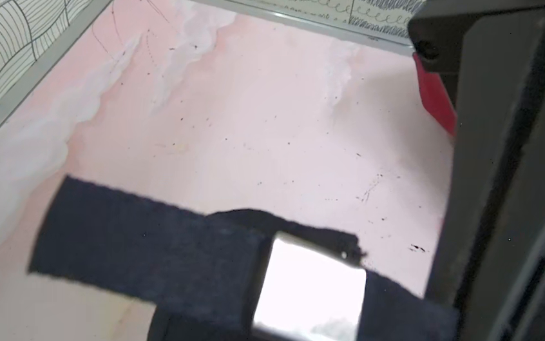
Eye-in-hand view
Prompt: Has pixel column 492, row 133 got more than 170 millimeters of space between it and the camera?
Response: No

Prompt: delta depth pixel column 172, row 109 vs pixel column 377, row 240?
Response: 72 millimeters

Prompt: Check the photo: how much farther is pixel column 404, row 163 than pixel column 536, row 18?
Response: 355 millimeters

Prompt: What's the range from the camera to pixel column 130, row 146?
Response: 447 millimeters

Prompt: What is the distance between the camera and pixel column 15, row 88?
Response: 501 millimeters

Prompt: How far from pixel column 536, row 18 is pixel column 492, row 133?
Response: 28 millimeters

